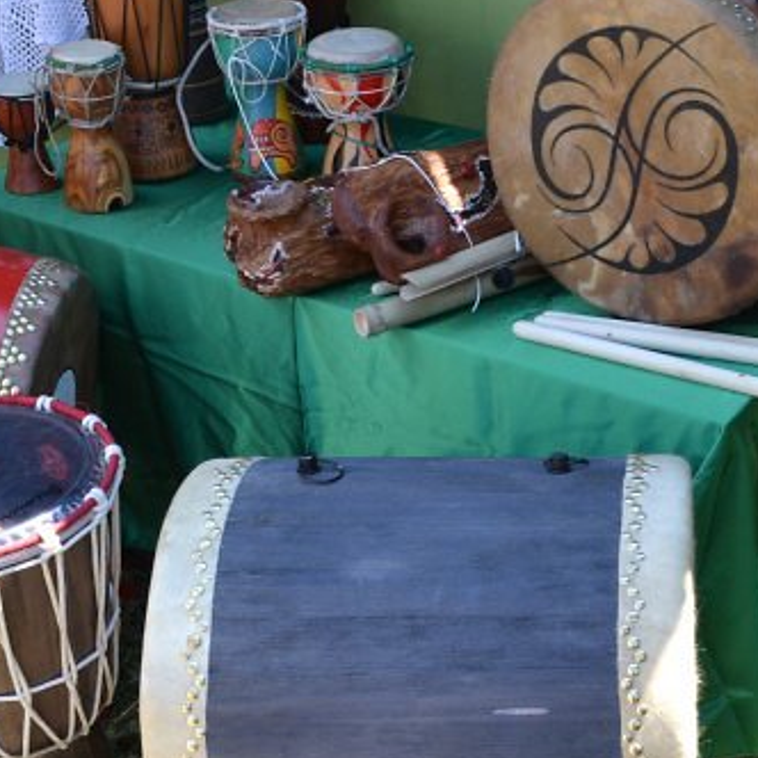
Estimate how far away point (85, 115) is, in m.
2.92
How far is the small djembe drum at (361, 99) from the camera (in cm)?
273.6
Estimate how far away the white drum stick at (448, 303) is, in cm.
246.3
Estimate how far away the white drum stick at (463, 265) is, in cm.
247.1
